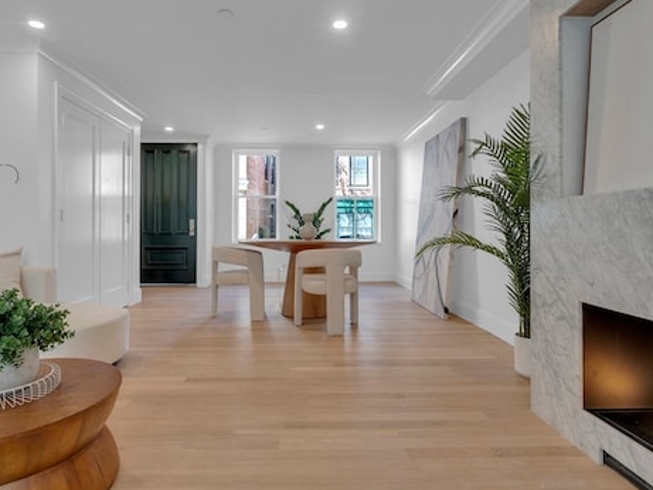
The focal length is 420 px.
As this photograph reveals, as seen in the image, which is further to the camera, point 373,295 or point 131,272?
point 373,295

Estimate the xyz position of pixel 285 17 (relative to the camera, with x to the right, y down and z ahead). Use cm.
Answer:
(-29, -156, 280)

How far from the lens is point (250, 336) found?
367cm

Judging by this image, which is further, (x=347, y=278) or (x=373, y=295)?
(x=373, y=295)

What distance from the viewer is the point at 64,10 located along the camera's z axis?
2.66 m

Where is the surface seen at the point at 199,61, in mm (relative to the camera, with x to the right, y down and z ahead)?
(-1115, -1600, 3526)

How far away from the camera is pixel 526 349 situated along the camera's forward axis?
107 inches

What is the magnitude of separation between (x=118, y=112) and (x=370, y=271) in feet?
15.4

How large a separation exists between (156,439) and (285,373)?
1.01m

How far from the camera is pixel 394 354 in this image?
3184 millimetres

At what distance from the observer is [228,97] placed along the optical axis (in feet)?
14.9

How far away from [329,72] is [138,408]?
314cm

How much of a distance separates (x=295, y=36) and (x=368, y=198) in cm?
460

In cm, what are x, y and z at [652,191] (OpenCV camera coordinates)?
(112, -19, 148)

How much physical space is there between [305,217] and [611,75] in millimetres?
3229

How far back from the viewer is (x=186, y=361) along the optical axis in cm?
295

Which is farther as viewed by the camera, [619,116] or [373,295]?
[373,295]

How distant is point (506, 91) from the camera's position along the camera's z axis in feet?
11.5

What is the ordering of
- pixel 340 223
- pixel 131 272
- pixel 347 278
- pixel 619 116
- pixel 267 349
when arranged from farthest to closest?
1. pixel 340 223
2. pixel 131 272
3. pixel 347 278
4. pixel 267 349
5. pixel 619 116

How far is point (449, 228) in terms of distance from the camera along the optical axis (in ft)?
14.9

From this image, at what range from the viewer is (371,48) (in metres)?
3.33

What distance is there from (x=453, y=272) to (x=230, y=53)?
3.23 metres

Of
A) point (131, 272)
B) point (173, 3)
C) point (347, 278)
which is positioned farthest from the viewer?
point (131, 272)
